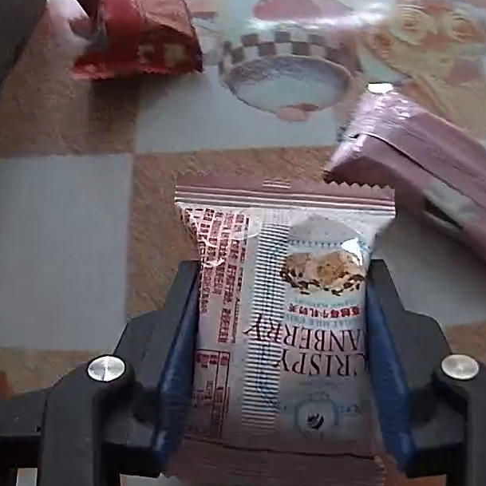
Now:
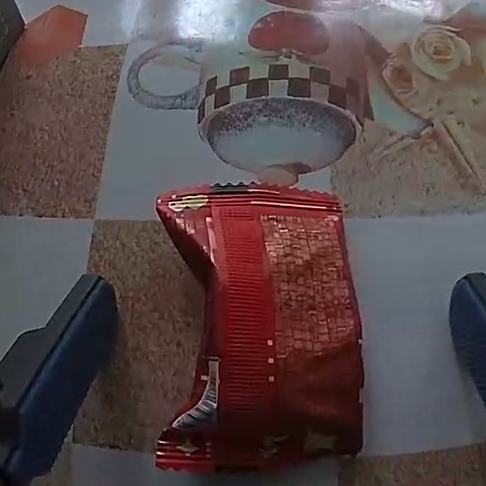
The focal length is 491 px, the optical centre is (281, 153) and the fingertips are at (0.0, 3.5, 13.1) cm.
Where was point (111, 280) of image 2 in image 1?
[155, 201]
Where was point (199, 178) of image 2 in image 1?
[226, 118]
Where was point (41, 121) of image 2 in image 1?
[74, 80]
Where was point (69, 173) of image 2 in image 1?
[106, 120]
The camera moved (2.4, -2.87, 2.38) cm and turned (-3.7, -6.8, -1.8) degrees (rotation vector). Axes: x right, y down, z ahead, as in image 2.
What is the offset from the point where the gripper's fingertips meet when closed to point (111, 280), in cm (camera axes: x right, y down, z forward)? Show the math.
Same point in image 1: (155, 201)
Lens distortion: significant, but it mostly cancels in the depth
Corrected for the turn = (155, 201) rotated by (3.7, 6.8, 1.8) degrees = (215, 165)
Disparity in y = 165 - 280 = -115 px
Pixels from centre = 165 - 153 = 12 px
Depth = (focal length * move down - pixels from centre * move ahead) / disparity = (491 * (-2.87) - 12 * 2.38) / (-115) = (-1409.17 - 28.56) / (-115) = -1437.73 / (-115) = 12.5 cm
Right of the camera: about -4.6 cm
Down from the camera: about 3.5 cm
From the fingertips = (right, down, depth) - fingertips = (-4.6, 3.5, 12.5) - (0.0, 3.5, 13.1) = (-4.6, 0.0, -0.6) cm
Between the fingers? maybe
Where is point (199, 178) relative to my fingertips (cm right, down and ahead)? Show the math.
Same point in image 1: (226, 118)
Lens distortion: small
Corrected for the turn = (226, 118) rotated by (3.7, 6.8, 1.8) degrees = (286, 85)
Disparity in y = 85 - 178 = -93 px
Pixels from centre = 85 - 153 = -68 px
Depth = (focal length * move down - pixels from centre * move ahead) / disparity = (491 * (-2.87) - (-68) * 2.38) / (-93) = (-1409.17 - (-161.84)) / (-93) = -1247.33 / (-93) = 13.4 cm
Right of the camera = (x - centre x) * depth / focal length = (199 - 281) * 13.4 / 491 = -2.2 cm
Down from the camera = (y - centre y) * depth / focal length = (178 - 153) * 13.4 / 491 = 0.7 cm
From the fingertips = (right, down, depth) - fingertips = (-2.2, 0.7, 13.4) - (0.0, 3.5, 13.1) = (-2.2, -2.8, 0.3) cm
Between the fingers? no
